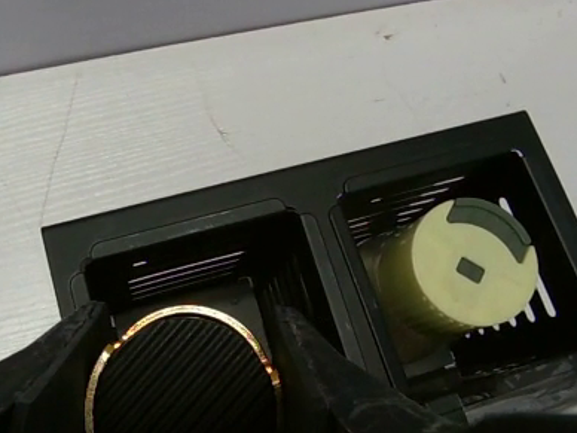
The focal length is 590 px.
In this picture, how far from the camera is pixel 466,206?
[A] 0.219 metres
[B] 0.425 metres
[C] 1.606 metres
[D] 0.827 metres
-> [A] 0.219 metres
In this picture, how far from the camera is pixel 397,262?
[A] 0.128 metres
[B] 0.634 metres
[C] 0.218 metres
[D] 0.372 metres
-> [C] 0.218 metres
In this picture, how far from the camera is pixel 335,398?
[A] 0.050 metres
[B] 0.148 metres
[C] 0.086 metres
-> [C] 0.086 metres
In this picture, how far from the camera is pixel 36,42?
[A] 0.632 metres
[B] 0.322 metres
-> [B] 0.322 metres
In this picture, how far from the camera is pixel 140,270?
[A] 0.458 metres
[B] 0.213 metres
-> [B] 0.213 metres
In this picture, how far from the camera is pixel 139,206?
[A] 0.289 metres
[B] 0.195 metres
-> [B] 0.195 metres
